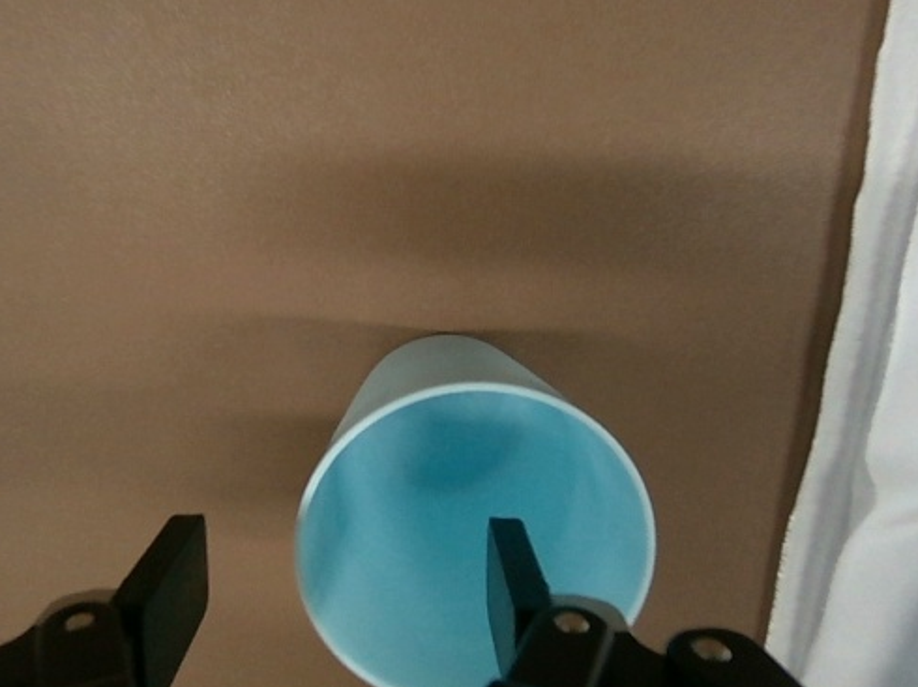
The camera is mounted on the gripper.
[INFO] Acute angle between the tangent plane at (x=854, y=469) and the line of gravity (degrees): 87
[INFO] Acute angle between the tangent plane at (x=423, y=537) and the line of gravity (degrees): 6
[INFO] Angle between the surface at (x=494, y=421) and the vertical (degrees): 83
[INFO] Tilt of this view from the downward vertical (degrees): 15
